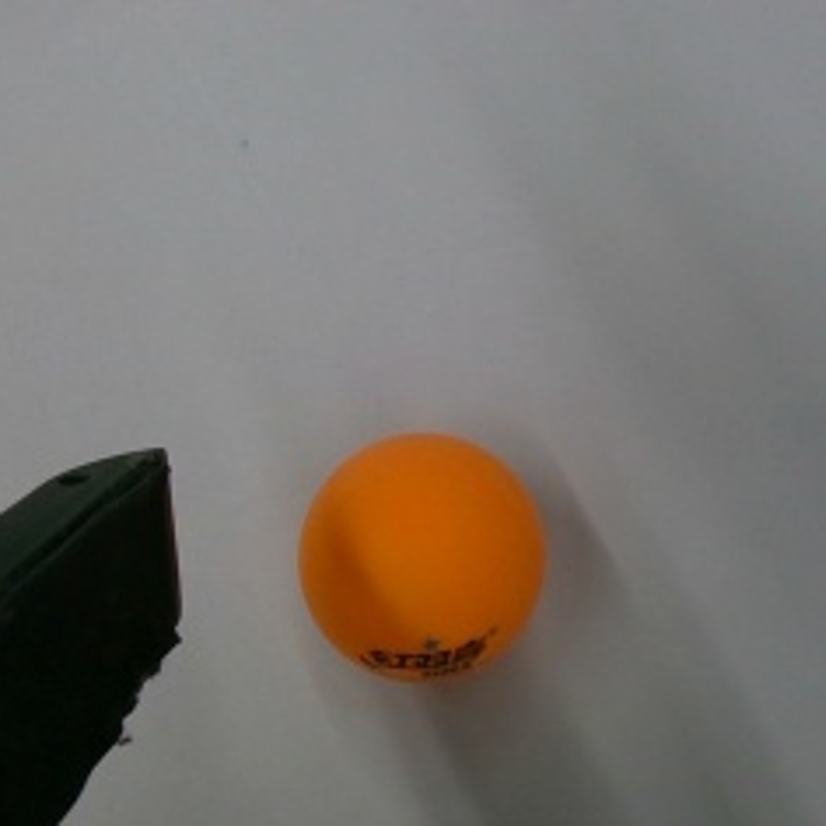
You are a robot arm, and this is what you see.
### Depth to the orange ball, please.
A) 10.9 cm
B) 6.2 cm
A

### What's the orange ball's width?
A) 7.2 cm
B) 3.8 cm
B

